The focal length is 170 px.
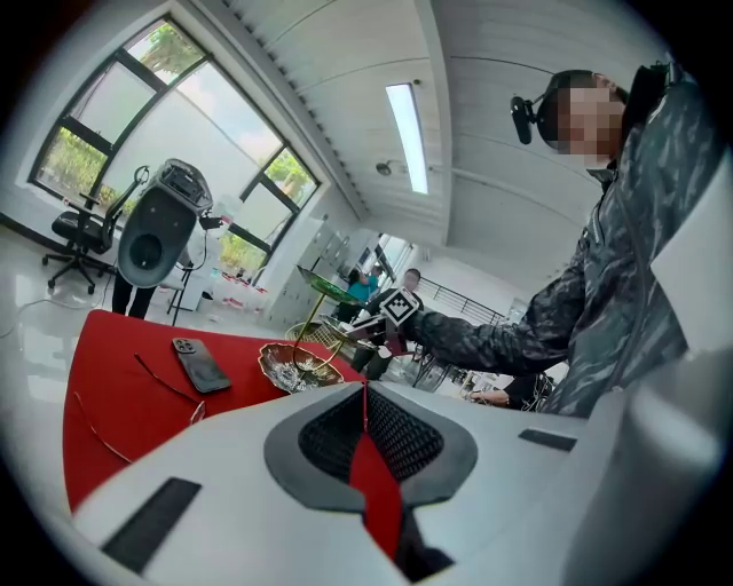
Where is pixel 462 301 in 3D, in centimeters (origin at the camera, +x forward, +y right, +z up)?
(421.2, 253.6, -18.9)

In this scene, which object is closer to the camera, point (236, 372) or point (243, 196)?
point (236, 372)

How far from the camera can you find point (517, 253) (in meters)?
2.19

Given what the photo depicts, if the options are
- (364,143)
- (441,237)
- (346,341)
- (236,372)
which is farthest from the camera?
(441,237)

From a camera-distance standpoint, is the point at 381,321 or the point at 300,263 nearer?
the point at 381,321

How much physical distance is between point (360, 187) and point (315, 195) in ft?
2.78

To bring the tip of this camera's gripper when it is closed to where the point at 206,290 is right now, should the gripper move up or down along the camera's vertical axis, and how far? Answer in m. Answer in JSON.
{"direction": "up", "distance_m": 0.106}

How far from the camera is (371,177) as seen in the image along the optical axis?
2.56 metres

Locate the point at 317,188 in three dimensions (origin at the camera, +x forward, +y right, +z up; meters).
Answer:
(2.813, -0.874, 1.945)

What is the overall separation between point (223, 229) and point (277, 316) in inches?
57.82

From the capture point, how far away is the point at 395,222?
11.215 ft

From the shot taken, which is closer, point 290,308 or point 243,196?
point 243,196

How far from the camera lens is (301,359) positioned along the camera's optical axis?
19.58 inches

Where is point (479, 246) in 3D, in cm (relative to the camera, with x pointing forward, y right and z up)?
(263.3, 196.7, 83.1)

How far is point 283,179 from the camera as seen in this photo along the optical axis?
2.33 m

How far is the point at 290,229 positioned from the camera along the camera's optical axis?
2745 mm

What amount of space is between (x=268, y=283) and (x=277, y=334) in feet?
2.71

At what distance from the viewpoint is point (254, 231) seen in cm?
239.5

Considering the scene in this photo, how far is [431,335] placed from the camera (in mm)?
375

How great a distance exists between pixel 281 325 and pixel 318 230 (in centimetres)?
163.8

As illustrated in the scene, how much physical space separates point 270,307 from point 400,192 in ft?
8.97

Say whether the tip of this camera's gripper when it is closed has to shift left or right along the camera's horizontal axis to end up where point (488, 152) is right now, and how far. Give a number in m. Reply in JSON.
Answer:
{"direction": "right", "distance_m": 1.215}

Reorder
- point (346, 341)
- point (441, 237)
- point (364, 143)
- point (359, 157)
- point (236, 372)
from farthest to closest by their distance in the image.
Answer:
point (441, 237) > point (359, 157) > point (364, 143) > point (346, 341) > point (236, 372)

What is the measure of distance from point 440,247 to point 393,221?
1136 millimetres

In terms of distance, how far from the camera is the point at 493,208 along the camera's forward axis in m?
1.81

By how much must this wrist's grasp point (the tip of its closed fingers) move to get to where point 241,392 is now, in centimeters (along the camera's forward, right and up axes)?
(16.4, -25.6, -14.1)

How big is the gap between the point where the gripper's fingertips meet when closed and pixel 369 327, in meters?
0.30
